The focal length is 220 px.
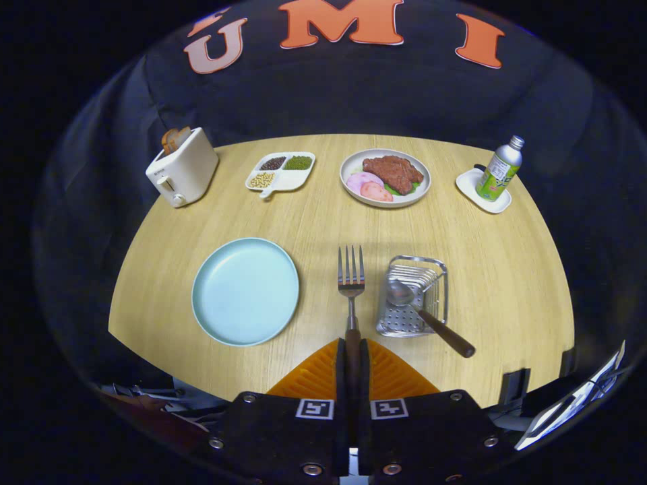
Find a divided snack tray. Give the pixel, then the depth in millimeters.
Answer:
[281,172], 493 millimeters

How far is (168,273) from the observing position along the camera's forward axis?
396mm

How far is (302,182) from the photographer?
0.463 m

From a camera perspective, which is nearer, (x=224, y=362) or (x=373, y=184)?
(x=224, y=362)

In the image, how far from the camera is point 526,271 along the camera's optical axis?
11.11 inches

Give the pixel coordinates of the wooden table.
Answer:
(509, 269)

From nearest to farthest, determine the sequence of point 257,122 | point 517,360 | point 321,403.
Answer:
1. point 321,403
2. point 517,360
3. point 257,122

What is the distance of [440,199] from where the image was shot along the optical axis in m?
0.405

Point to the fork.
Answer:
(351, 296)

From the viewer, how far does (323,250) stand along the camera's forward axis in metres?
0.378

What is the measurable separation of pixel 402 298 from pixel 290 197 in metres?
0.327

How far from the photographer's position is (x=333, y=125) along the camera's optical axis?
645mm

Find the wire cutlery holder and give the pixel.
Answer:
(415, 296)

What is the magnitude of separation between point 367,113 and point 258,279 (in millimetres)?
629

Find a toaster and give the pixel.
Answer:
[182, 168]

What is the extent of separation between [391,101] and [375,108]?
0.062 metres

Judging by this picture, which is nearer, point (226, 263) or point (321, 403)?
point (321, 403)

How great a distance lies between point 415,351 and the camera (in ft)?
0.844

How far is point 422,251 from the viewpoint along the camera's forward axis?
34.7 centimetres

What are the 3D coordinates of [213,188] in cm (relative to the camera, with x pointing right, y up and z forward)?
(-30.5, 16.8, 53.6)

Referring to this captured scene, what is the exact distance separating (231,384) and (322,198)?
0.435m

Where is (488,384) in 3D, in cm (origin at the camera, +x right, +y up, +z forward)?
(24.0, -24.9, 19.0)

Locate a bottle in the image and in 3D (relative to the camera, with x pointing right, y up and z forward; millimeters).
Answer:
(500, 169), at (330, 169, 299)
